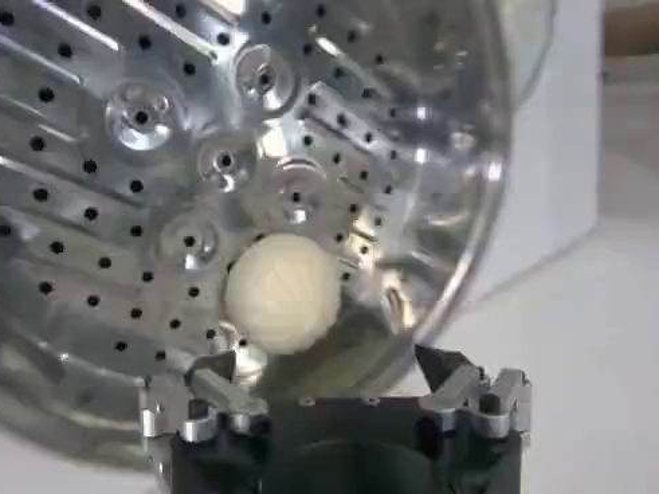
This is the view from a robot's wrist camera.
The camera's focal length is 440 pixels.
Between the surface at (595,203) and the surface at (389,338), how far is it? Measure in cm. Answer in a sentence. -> The distance of the surface at (389,338) from the surface at (595,203) is about 57.9 centimeters.
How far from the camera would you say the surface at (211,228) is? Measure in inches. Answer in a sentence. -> The surface at (211,228) has a depth from the camera of 10.0 inches.
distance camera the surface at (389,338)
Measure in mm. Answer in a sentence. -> The z-distance from the camera to the surface at (389,338) is 272 millimeters.
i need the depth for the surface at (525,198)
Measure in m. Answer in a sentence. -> The surface at (525,198) appears at a camera distance of 0.612 meters.
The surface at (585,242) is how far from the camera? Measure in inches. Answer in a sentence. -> The distance from the camera to the surface at (585,242) is 27.5 inches.
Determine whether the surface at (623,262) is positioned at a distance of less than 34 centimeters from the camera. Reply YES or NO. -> NO
